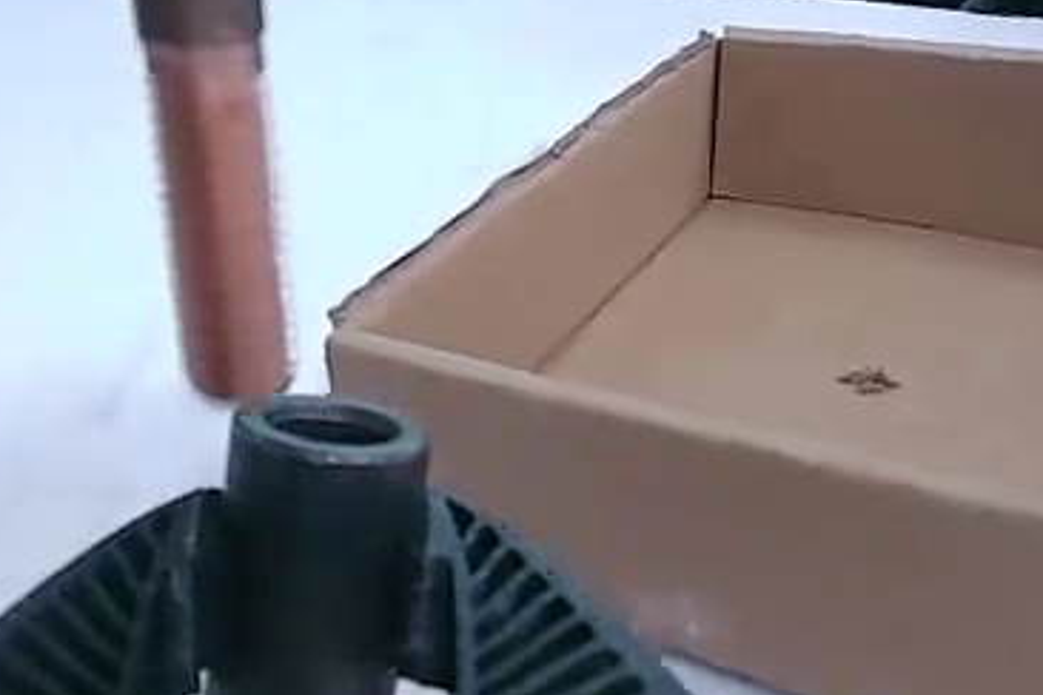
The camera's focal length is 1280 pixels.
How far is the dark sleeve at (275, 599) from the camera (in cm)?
12.1
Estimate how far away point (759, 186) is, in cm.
31.1
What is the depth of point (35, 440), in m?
0.269
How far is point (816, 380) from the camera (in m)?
0.252
